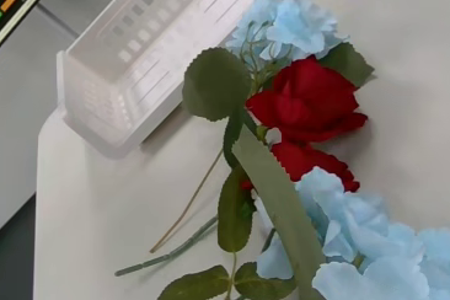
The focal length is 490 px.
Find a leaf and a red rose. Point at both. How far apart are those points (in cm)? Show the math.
Leaf: at (207, 284), depth ~ 36.9 cm
Red rose: at (306, 98), depth ~ 39.0 cm
Difference in the image plane ~ 16.3 cm
Depth difference = 39.0 - 36.9 = 2.1 cm
Total distance = sqrt(difference in the image plane**2 + depth difference**2) = sqrt(16.3**2 + 2.1**2) = 16.4 cm
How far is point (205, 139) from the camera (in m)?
0.578
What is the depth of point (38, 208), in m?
0.807
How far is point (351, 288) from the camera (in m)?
0.218
